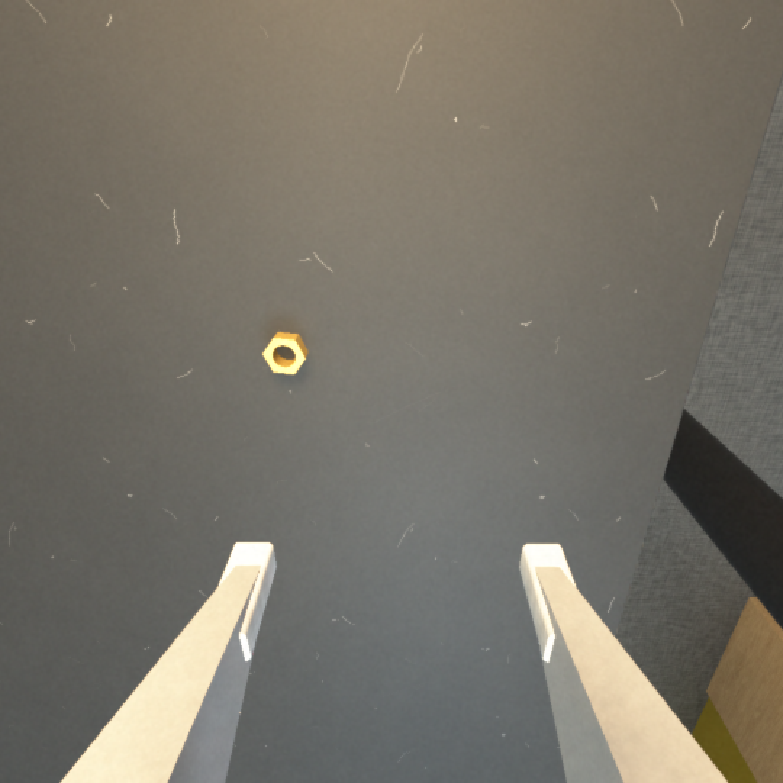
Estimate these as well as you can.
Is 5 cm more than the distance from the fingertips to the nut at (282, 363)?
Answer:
no
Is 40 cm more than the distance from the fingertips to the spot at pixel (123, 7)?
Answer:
yes
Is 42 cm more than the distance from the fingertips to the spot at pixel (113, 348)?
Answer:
yes
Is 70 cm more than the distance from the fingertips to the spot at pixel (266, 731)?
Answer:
yes
